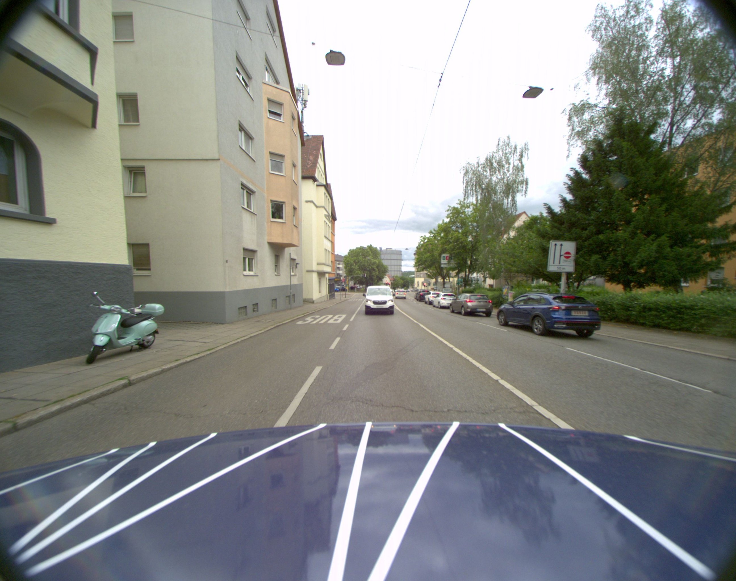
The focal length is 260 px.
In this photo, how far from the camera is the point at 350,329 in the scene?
10.6m

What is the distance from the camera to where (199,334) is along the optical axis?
937cm

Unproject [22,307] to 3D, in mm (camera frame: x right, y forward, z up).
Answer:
(-6297, 4689, -259)

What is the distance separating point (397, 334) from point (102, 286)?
8593mm

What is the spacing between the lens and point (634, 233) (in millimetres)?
11301

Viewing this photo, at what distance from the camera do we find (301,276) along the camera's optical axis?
23.1 metres

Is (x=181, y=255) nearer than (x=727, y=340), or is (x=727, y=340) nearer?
(x=727, y=340)

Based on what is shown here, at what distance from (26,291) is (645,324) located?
17718mm

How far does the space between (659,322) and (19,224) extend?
17658 millimetres

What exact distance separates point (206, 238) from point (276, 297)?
6783 millimetres

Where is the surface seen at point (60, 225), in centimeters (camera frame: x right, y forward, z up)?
(-636, 533, 141)

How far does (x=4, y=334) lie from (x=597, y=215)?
809 inches

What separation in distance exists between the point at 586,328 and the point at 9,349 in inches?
534

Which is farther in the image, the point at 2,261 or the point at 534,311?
the point at 534,311

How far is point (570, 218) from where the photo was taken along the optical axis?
1357cm

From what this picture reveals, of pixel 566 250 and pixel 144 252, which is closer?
pixel 144 252

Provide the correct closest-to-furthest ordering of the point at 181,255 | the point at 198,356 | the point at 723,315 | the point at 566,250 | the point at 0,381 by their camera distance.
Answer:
the point at 0,381
the point at 198,356
the point at 723,315
the point at 181,255
the point at 566,250

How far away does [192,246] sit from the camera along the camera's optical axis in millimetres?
10831

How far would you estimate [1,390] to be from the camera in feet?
13.7

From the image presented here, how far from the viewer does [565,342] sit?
9.18m

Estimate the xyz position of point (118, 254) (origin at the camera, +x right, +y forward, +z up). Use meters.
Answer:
(-6.36, 6.56, 0.99)

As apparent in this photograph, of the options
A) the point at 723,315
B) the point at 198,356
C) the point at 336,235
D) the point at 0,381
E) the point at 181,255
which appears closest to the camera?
the point at 0,381

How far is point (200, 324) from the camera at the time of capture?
11.1m
